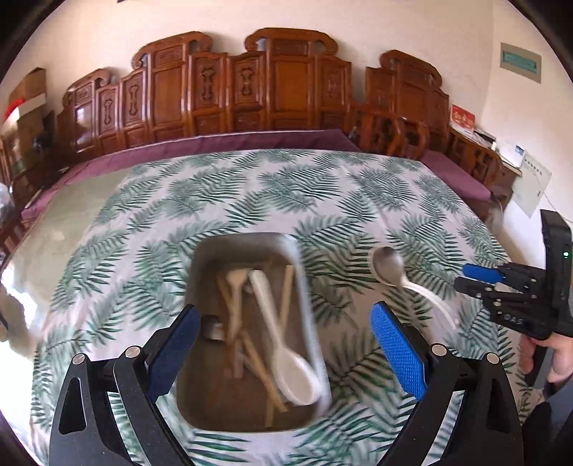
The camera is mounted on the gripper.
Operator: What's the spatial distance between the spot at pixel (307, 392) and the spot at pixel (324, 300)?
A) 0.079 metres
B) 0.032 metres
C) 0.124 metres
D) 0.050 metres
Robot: C
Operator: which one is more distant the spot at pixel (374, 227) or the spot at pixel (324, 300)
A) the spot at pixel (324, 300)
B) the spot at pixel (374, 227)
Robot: B
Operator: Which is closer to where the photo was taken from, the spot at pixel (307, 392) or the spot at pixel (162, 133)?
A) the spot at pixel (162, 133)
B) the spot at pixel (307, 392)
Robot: B
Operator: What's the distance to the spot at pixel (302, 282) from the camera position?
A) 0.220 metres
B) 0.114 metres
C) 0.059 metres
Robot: A
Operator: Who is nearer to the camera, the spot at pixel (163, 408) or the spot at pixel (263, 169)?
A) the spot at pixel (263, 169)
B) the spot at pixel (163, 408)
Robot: B
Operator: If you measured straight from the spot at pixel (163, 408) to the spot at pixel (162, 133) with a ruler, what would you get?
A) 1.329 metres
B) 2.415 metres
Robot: A
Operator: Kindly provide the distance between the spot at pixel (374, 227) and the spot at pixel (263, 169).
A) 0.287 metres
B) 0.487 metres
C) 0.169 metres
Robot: A
